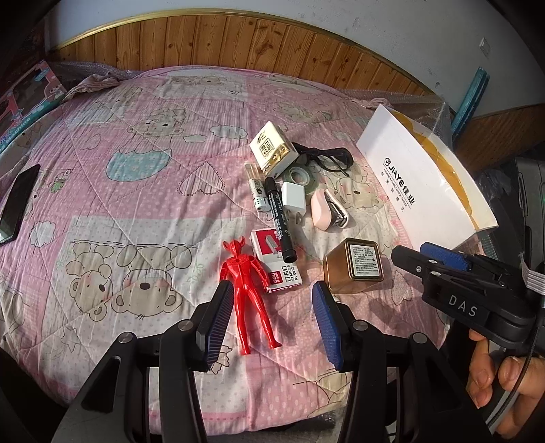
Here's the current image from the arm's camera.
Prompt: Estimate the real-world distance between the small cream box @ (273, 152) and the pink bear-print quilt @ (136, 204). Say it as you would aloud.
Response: Nineteen centimetres.

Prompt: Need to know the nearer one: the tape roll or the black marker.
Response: The black marker.

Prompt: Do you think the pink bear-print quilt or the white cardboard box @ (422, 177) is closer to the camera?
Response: The pink bear-print quilt.

